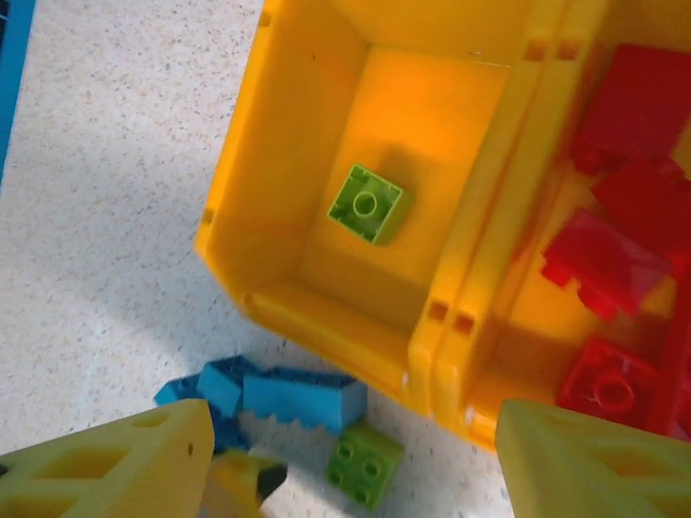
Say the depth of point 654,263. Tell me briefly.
Roughly 12.5 cm from the viewpoint.
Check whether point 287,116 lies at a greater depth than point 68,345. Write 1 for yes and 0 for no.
0
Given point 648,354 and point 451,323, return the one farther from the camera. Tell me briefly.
Point 648,354 is the more distant one.
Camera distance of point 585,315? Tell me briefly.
About 18.6 cm.
